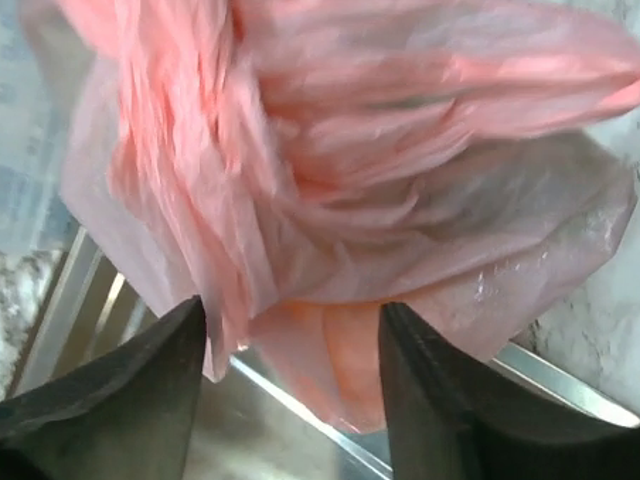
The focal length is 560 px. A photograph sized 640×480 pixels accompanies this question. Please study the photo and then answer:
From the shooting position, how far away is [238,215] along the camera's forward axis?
0.489 ft

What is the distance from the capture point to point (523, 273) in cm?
18.9

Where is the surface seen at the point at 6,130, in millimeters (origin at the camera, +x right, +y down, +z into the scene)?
(-214, -74, 377)

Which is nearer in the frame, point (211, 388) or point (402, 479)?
point (402, 479)

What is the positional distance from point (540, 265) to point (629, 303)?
0.063 m

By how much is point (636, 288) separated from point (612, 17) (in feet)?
0.373

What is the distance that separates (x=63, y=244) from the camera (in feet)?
1.148

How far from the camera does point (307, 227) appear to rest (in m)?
0.159

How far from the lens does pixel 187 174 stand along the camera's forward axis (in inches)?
5.89

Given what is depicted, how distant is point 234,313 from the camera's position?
0.508ft

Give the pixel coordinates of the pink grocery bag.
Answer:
(401, 142)

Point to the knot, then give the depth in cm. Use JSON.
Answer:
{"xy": [181, 99], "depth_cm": 15.0}

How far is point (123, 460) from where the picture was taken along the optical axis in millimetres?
79

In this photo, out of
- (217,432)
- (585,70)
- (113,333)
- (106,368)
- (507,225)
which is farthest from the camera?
(113,333)

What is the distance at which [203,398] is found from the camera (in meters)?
0.309

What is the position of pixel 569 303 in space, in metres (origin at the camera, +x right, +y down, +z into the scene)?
(0.106, 0.027, 0.235)

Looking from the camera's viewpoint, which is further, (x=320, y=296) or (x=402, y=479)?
(x=320, y=296)

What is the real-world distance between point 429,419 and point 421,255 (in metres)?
0.099

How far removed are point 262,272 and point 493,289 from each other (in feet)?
0.266
